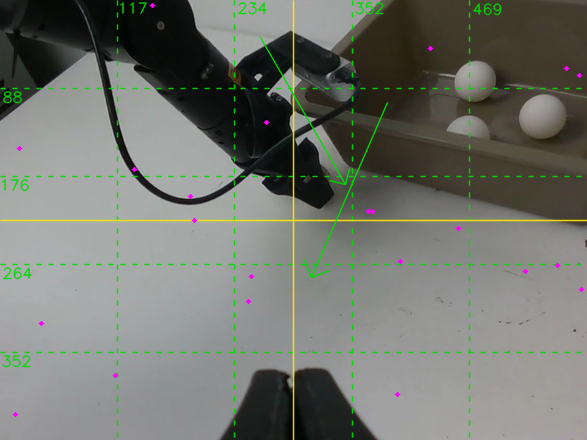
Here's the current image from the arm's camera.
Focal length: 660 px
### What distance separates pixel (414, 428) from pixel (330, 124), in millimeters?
288 millimeters

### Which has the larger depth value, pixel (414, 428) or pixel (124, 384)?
pixel (124, 384)

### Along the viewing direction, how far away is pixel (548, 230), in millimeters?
562 millimeters

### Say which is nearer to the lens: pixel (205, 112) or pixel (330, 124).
pixel (205, 112)

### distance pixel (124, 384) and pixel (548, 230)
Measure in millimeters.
377 millimeters

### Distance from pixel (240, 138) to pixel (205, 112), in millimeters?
48 millimeters

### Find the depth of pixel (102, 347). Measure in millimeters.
582 millimeters

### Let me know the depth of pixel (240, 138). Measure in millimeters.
539 millimeters

